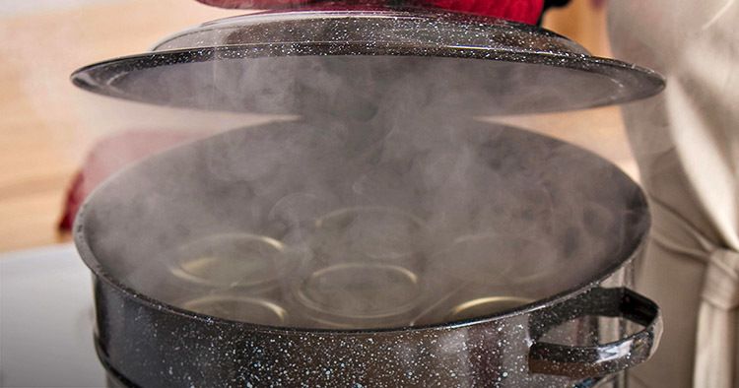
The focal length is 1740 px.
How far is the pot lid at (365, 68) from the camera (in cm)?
102.3
